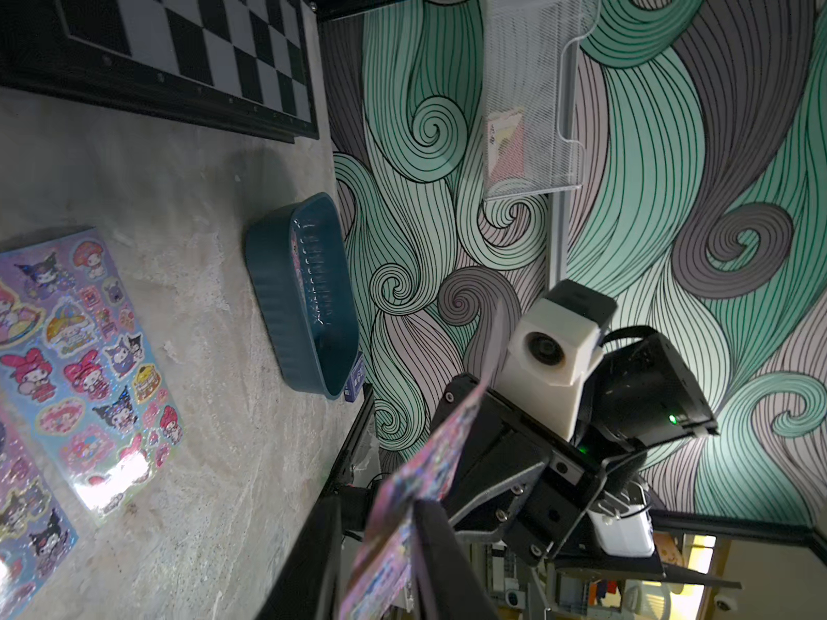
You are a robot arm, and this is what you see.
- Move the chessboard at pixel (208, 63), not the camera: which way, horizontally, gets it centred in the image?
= right
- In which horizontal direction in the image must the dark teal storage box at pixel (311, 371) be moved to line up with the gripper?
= right
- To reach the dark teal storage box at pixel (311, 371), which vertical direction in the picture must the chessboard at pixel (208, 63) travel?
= down
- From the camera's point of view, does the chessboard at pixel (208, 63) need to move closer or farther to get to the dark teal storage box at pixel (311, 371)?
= farther
